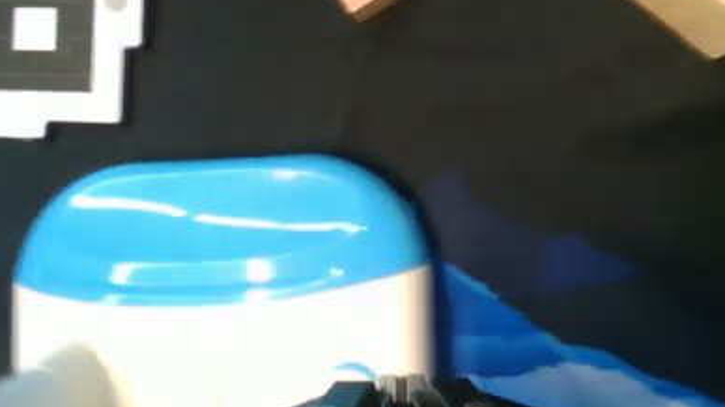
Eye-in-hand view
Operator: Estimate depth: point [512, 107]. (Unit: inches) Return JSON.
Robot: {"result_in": 12.5}
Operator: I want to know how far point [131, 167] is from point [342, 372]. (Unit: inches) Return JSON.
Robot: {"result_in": 4.4}
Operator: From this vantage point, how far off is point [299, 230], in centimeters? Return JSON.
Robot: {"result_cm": 30.8}
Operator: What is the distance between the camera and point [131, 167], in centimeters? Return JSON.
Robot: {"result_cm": 32.7}
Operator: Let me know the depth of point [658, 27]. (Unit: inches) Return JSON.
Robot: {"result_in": 12.1}
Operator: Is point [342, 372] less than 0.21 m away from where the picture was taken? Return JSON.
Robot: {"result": false}
